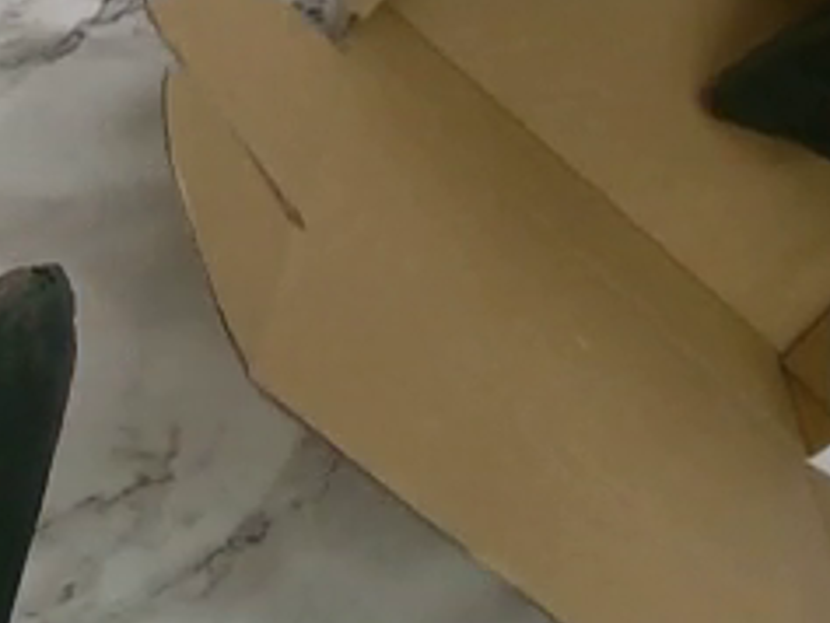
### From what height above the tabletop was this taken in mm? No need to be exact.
321

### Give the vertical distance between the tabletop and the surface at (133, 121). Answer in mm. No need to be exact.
0

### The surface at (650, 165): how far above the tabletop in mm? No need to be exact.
20

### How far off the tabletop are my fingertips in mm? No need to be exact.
191

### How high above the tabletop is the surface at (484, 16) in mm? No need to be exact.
19

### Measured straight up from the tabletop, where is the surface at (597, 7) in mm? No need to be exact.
35

